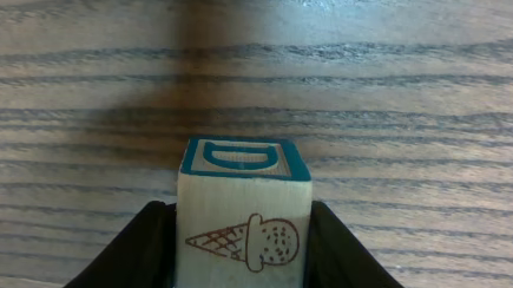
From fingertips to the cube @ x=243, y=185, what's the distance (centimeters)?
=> 1.9
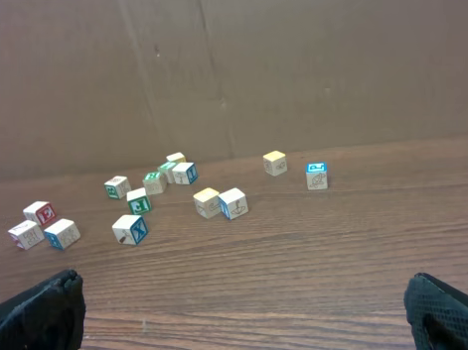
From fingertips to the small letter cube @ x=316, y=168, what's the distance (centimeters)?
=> 40.1
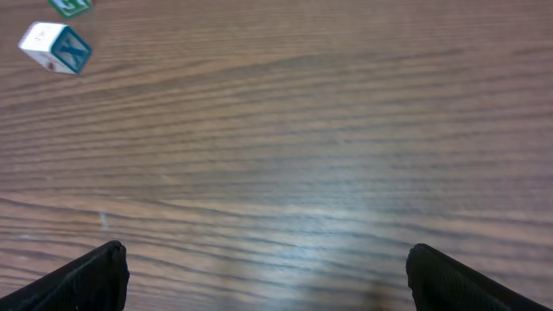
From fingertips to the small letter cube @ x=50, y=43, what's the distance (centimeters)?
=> 25.4
